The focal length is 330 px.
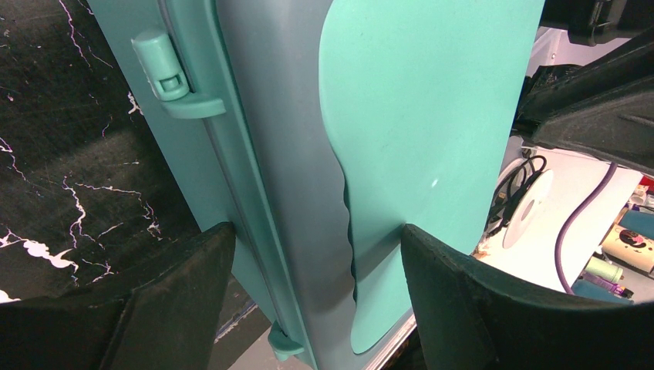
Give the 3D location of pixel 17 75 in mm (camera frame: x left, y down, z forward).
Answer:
(144, -53, 156)

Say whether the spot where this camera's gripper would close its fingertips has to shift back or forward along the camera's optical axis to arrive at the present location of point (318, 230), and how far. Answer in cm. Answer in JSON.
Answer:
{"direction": "back", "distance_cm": 4.1}

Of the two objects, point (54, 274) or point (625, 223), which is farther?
point (625, 223)

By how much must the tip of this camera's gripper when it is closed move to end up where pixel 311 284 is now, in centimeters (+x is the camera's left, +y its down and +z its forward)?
(0.1, 1.6, -3.1)

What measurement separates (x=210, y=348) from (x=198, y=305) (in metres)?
0.024

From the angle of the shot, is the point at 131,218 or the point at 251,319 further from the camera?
the point at 251,319

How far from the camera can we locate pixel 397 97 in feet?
0.344

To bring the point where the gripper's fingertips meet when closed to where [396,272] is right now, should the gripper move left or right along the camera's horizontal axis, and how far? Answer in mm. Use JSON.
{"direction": "right", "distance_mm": 39}

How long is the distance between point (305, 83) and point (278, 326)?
0.377ft

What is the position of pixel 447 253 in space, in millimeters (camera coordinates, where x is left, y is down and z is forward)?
(-39, 20, 102)

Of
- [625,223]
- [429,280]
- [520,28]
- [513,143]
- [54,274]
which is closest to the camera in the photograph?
[429,280]

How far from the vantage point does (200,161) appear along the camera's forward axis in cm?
11.7

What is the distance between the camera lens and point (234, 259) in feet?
0.514

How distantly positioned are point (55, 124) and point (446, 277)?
201 millimetres

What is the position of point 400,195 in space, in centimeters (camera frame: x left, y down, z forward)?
(-3.2, 0.3, 13.2)

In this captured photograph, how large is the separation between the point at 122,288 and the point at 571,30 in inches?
19.17

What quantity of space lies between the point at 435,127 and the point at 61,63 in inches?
7.16

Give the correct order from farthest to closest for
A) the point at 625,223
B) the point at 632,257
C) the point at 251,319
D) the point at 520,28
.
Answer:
1. the point at 625,223
2. the point at 632,257
3. the point at 251,319
4. the point at 520,28

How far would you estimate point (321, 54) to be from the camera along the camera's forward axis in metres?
0.080

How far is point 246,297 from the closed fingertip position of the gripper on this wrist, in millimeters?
220

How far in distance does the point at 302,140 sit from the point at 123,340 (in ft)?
0.194

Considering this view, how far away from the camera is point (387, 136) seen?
110mm

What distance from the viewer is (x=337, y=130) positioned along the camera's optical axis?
94 millimetres

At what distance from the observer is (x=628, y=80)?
0.173 meters

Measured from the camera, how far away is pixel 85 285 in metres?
0.220

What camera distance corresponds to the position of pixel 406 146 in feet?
0.394

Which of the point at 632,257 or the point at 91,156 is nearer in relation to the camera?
the point at 91,156
